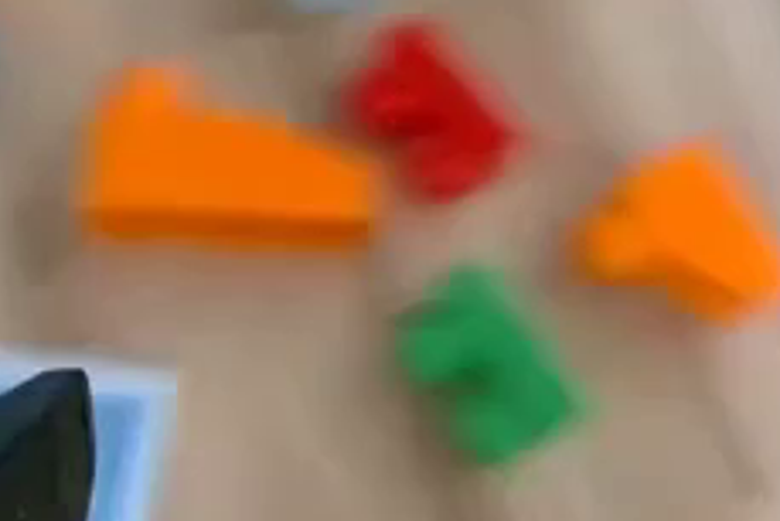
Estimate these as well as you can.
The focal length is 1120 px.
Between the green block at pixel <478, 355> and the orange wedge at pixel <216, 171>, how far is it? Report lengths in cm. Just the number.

10.5

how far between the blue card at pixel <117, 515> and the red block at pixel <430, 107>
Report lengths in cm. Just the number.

17.1

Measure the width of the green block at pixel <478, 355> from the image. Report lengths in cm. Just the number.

6.3

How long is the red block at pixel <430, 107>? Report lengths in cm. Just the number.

6.4

